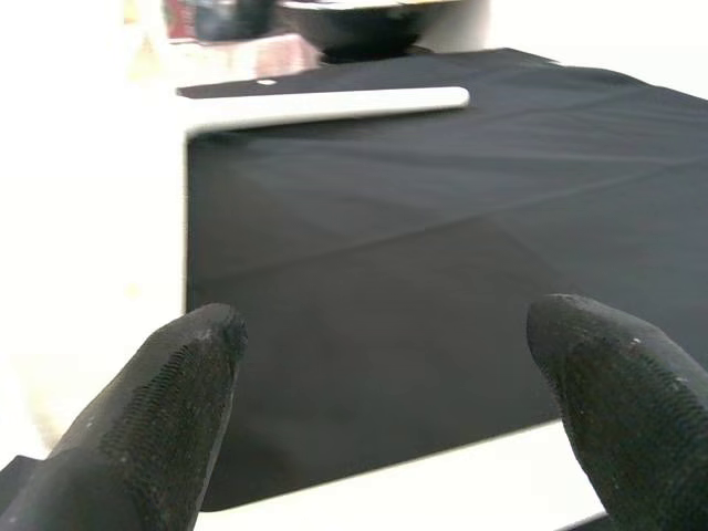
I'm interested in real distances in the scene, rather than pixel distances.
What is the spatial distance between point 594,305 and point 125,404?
8.2cm

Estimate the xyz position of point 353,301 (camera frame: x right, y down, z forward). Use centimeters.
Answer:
(-0.5, 2.2, 29.1)

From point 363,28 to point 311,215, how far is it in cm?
68.2

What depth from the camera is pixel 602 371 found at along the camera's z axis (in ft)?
0.241

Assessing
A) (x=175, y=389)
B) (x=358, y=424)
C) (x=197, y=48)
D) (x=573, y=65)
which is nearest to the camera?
(x=175, y=389)

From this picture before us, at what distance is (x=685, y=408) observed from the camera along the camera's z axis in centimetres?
6.2

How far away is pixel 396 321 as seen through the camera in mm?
273

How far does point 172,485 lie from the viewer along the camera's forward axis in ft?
0.212

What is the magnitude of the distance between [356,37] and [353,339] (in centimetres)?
84.5

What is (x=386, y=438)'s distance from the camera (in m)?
0.207

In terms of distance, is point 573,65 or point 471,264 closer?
point 471,264

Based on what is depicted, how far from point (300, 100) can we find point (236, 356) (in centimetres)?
49.4

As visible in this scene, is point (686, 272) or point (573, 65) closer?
point (686, 272)

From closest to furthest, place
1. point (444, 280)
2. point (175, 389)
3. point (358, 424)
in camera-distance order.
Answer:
point (175, 389) → point (358, 424) → point (444, 280)

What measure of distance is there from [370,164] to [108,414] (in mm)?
432

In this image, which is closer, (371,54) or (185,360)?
(185,360)

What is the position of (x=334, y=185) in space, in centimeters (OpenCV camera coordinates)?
(-2.6, -7.7, 43.5)

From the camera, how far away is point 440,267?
32.4 centimetres

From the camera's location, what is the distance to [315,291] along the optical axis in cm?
30.0

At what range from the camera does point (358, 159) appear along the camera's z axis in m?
0.485

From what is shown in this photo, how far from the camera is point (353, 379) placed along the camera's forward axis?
9.24 inches

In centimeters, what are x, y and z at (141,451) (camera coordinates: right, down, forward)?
(-2.9, 2.5, 6.1)
